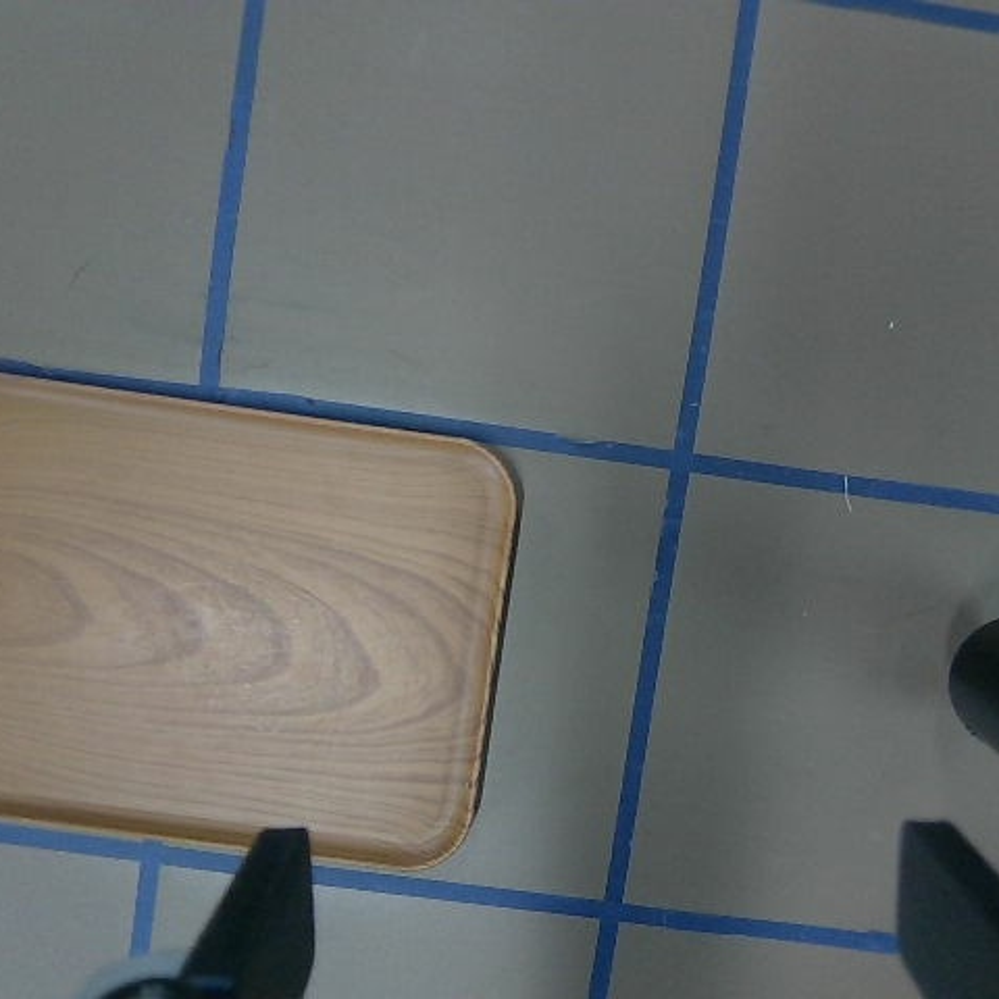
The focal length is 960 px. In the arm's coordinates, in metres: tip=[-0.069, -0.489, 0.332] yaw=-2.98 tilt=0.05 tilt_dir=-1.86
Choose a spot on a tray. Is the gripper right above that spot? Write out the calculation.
Tray: at (173, 619)
Where the gripper would land: (533, 576)
Error right in the picture ~ -0.184 m
Error up in the picture ~ -0.019 m
Picture right, in the arm's axes = (cos(yaw), sin(yaw)) = (cos(-2.98), sin(-2.98)) = (-0.987, -0.161)
Picture up, in the arm's axes = (-sin(yaw), cos(yaw)) = (0.161, -0.987)
Move = error right * picture right + error up * picture up = -0.184 * (-0.987, -0.161) + (-0.019) * (0.161, -0.987) = (0.179, 0.048) m
Target = tip + move = (-0.069, -0.489) + (0.179, 0.048) = (0.110, -0.441) m
Length of the move = sqrt(0.179**2 + 0.048**2) = 0.185 m
Lined up (within 0.02 m)? 0.185 >= 0.02, so no
